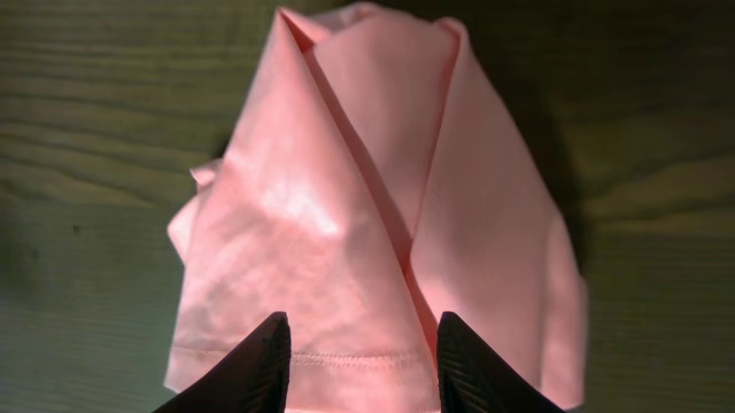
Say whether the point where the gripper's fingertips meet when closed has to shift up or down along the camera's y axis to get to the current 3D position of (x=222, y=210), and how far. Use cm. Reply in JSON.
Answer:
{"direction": "up", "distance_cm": 3.2}

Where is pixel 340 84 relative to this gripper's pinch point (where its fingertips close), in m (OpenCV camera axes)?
(-0.009, -0.080, 0.044)

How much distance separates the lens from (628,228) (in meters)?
0.182

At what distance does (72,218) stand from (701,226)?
0.352 m

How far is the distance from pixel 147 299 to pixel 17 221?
10.2 centimetres

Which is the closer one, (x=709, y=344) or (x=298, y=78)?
(x=298, y=78)

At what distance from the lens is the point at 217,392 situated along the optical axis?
0.057m

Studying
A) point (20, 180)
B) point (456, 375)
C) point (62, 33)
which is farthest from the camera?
point (20, 180)

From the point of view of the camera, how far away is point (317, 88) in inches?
5.51

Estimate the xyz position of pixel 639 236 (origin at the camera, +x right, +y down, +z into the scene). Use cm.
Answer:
(13.6, 1.6, 18.2)

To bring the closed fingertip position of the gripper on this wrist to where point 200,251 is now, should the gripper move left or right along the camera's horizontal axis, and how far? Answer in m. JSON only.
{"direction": "left", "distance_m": 0.074}

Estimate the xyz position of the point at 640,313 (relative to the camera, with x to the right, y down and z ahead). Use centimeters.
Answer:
(14.2, 5.6, 19.0)

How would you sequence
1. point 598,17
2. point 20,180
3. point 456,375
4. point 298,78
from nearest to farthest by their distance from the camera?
1. point 456,375
2. point 298,78
3. point 598,17
4. point 20,180

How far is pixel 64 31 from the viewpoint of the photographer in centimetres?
20.9

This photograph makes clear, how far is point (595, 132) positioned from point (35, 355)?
0.385 meters

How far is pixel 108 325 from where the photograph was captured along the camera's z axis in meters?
0.249

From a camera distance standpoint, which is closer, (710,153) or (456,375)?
(456,375)

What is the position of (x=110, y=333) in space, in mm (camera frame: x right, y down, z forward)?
(-172, 87, 250)

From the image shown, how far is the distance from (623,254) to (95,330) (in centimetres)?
32.6

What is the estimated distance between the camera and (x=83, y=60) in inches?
8.32

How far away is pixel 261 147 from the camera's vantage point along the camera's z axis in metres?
0.151

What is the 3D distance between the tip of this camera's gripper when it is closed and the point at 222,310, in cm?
9.4

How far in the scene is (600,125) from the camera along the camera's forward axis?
175 millimetres

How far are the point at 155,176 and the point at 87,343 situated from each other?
137 mm

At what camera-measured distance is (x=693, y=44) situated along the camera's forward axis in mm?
163

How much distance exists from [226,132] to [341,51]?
98mm

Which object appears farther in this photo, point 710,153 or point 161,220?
point 161,220
